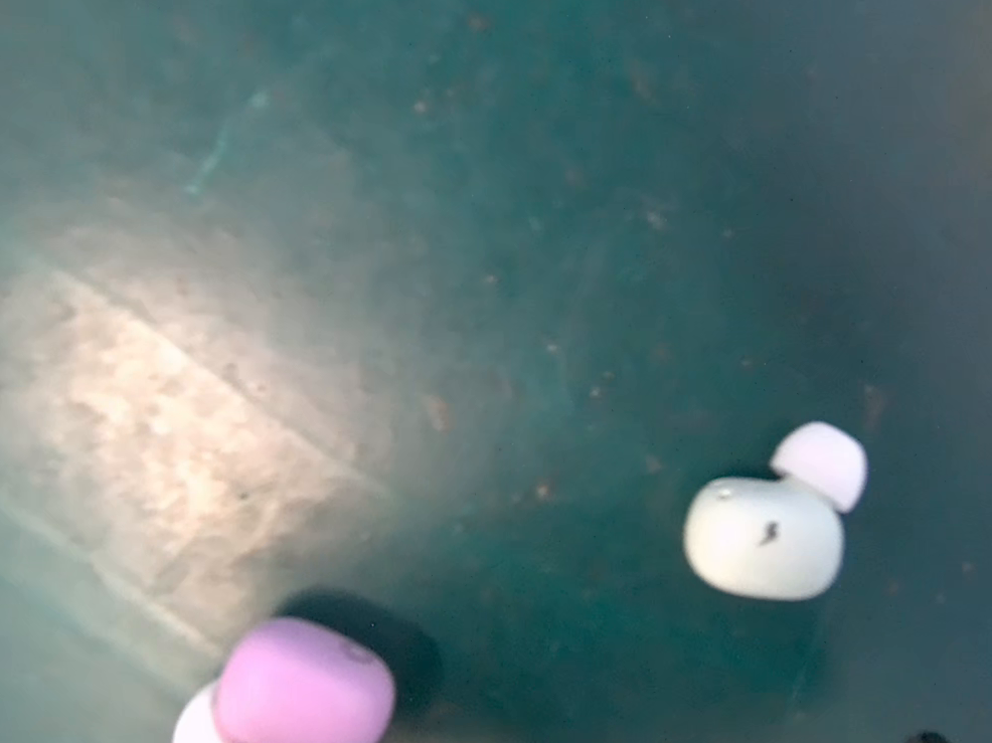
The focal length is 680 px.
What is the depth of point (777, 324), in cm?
10.1
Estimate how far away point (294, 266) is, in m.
0.09
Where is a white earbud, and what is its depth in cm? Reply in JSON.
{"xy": [767, 541], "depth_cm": 9.3}
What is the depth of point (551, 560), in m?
0.10
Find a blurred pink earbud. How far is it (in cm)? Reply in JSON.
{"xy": [304, 711], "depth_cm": 8.5}
